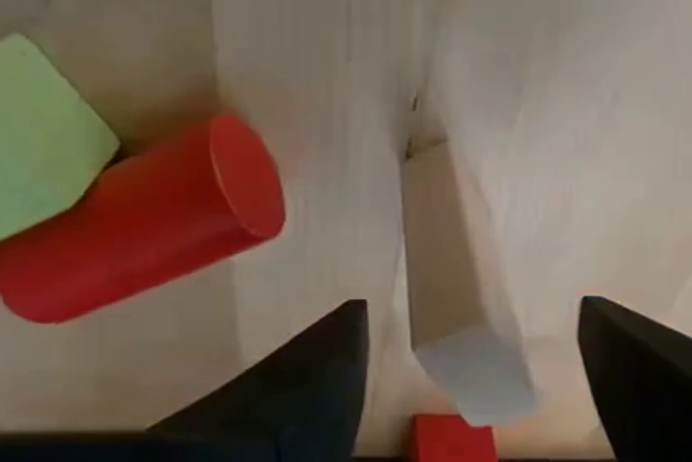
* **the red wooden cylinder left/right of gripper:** Left.
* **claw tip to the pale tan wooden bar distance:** 0.8 in.
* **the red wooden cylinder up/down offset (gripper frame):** Up by 0.9 in.
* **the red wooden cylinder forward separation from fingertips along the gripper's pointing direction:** 0.2 in.
